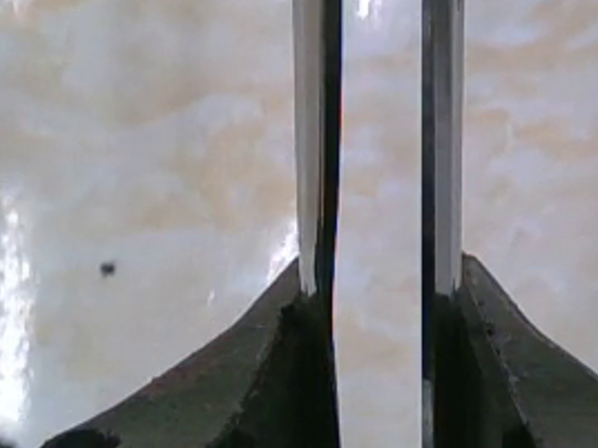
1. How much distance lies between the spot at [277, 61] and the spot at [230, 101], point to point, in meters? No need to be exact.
0.02 m
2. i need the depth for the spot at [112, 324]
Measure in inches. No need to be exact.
12 in
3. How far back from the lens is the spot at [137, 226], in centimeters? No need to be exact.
28 cm
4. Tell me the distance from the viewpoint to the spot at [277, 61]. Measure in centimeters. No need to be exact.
24 cm
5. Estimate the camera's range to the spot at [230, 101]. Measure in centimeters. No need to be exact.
25 cm
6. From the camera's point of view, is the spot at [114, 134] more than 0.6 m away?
no
